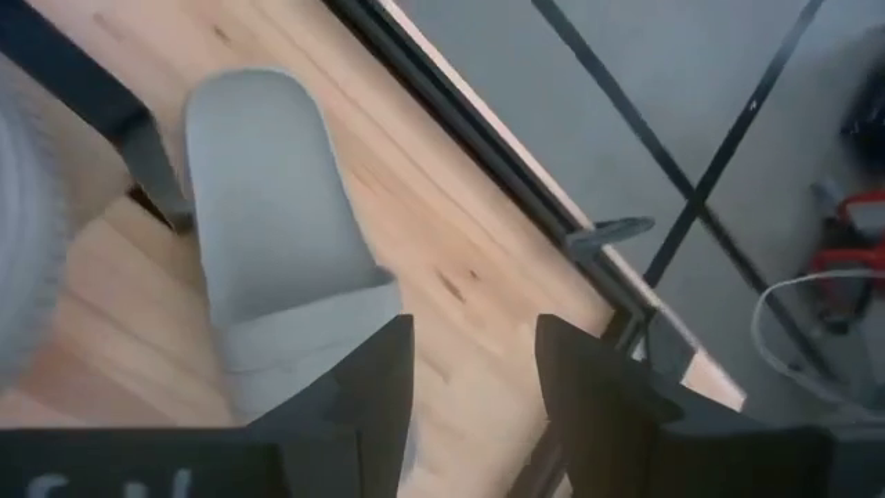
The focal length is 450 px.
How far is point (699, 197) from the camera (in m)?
1.668
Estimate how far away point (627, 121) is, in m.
1.565
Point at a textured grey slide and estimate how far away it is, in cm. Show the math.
Pixel: (302, 292)
Opposite edges: (201, 256), (353, 217)
Span in the image = √((353 - 201)² + (256 - 217)²) = 157 px
Real span ≈ 8.2 cm
Depth = focal length · real span / span in the image = 450 · 8.2 / 157 = 23.5 cm
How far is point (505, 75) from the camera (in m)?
1.381
